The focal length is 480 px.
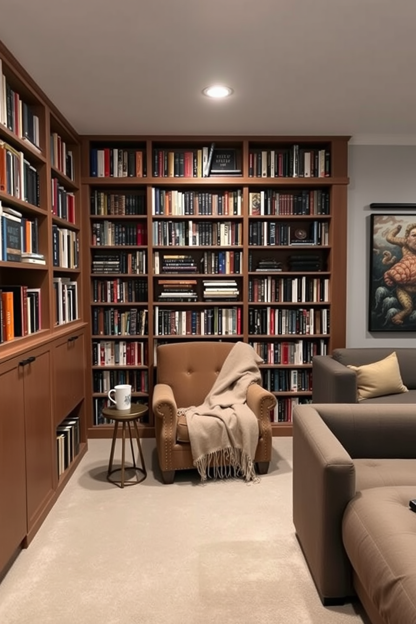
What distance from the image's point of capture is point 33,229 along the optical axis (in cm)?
285

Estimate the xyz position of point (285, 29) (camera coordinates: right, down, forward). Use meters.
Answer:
(0.35, -1.29, 2.18)

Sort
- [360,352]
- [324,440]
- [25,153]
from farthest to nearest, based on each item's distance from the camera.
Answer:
[360,352] > [25,153] > [324,440]

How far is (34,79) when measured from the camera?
2.70 metres

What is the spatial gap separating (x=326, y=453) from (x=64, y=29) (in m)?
2.18

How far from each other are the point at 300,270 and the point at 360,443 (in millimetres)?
1935

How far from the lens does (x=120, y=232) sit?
404 centimetres

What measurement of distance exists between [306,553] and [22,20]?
271cm

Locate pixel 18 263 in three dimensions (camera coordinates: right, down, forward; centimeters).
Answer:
(-95, -25, 241)

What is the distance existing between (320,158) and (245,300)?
4.34ft

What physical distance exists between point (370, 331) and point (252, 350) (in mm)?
1216

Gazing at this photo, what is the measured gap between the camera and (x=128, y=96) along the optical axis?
300cm

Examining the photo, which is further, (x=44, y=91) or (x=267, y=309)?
(x=267, y=309)

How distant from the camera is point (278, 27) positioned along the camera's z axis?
7.08 feet

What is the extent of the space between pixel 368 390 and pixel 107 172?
8.78ft

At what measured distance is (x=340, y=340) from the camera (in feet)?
13.4

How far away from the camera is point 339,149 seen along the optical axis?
393cm

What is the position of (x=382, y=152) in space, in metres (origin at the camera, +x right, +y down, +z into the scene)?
(1.49, -1.36, 4.07)

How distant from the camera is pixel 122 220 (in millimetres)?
4137

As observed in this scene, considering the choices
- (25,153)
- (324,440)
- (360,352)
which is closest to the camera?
(324,440)

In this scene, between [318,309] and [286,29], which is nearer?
[286,29]

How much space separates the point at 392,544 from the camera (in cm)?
150

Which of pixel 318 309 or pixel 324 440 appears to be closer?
pixel 324 440
